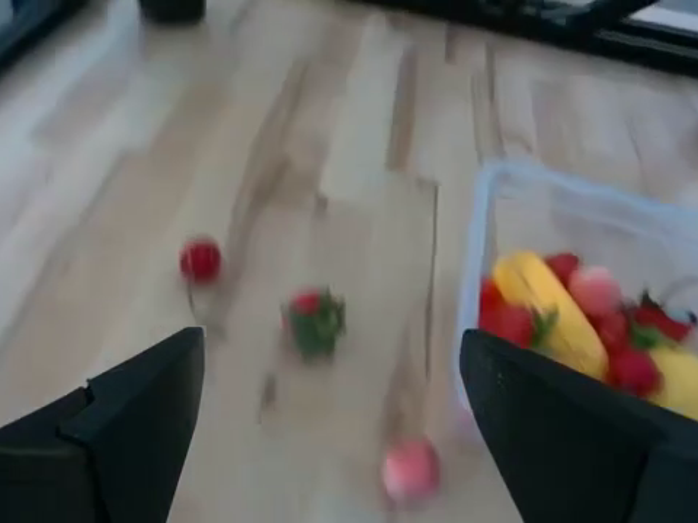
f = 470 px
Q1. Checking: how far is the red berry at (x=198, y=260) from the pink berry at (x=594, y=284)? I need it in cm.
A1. About 22.1 cm

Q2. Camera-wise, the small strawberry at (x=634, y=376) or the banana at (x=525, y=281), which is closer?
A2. The small strawberry

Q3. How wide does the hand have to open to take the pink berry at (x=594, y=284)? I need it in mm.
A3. About 24 mm

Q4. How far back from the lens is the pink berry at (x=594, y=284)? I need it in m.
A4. About 0.259 m

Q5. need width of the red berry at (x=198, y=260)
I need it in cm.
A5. About 2.3 cm

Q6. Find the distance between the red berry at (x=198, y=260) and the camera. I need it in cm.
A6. About 26.9 cm

